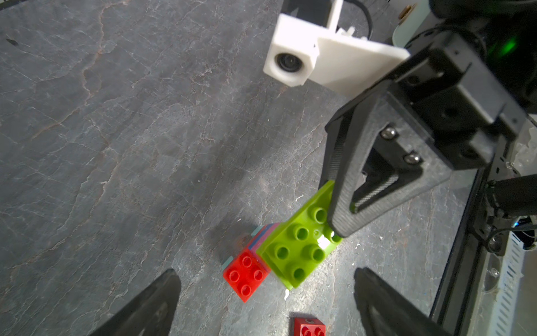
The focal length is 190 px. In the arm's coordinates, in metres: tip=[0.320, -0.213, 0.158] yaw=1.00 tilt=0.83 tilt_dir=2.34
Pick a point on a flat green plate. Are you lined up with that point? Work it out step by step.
Flat green plate: pixel (299, 250)
Where the gripper would land if it went straight down: (243, 257)
Offset right in the image ≈ 0.025 m
Offset up in the image ≈ 0.010 m
Image right, in the arm's axes = (cos(yaw), sin(yaw)) = (cos(1.00), sin(1.00)) = (0.540, 0.841)
Image up, in the arm's axes = (-sin(yaw), cos(yaw)) = (-0.841, 0.540)
Move = offset right * image right + offset up * image up = 0.025 * (0.540, 0.841) + 0.010 * (-0.841, 0.540) = (0.005, 0.026) m
New position = tip + move = (0.320, -0.213) + (0.005, 0.026) = (0.325, -0.187) m
Distance to move = sqrt(0.005^2 + 0.026^2) = 0.026 m
Lined up (within 0.02 m)? 0.026 >= 0.02, so no
